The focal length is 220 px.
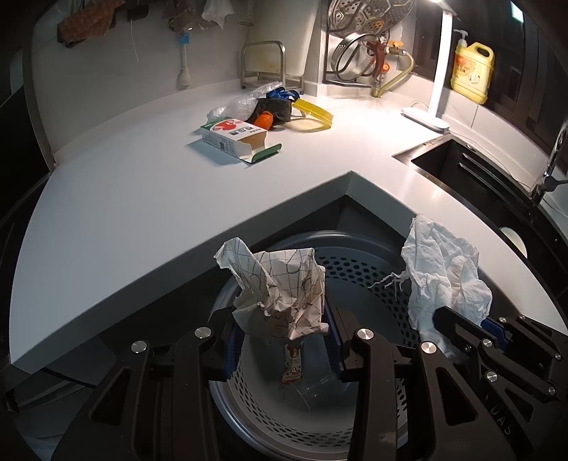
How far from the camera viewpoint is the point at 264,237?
216mm

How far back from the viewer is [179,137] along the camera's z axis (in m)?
0.317

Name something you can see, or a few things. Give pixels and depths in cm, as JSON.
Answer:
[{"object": "crumpled checked paper", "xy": [280, 287], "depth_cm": 8.9}, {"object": "counter", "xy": [141, 198], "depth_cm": 20.5}, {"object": "carton", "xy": [234, 138], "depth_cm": 23.9}, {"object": "perforated bin", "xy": [359, 273], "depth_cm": 29.4}, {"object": "small wrapper", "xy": [291, 363], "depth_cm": 36.0}]

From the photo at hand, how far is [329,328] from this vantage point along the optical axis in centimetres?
8.7

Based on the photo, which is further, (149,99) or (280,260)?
(149,99)

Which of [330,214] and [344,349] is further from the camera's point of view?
[330,214]

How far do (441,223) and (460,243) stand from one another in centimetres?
6.8

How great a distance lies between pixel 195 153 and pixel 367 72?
623 mm

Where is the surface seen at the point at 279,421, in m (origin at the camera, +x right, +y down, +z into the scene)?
(-0.005, 0.228, 0.198)

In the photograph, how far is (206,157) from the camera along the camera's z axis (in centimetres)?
25.9

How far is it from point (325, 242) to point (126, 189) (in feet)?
0.859

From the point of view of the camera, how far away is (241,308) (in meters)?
0.084

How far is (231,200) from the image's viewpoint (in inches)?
7.91

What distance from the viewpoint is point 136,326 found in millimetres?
172

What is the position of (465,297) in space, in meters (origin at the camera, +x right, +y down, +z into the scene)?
(0.119, 0.040, 0.102)

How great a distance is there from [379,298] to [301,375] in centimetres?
21.1

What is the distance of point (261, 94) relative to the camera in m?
0.288

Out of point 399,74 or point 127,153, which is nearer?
point 127,153
